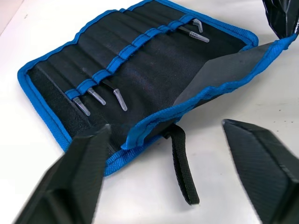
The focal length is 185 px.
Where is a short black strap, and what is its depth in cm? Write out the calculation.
Pixel: (183, 164)
Edge pixels: (172, 126), (195, 204)
Size in the image = sqrt((195 - 172)**2 + (204 - 126)**2) = 81 px
Actual size ~ 5.7 cm
Distance from the camera = focal length * actual size / size in the image = 185 * 5.7 / 81 = 13.0 cm
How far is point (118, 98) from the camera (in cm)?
17.3
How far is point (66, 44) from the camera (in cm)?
22.6
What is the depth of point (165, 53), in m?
0.194
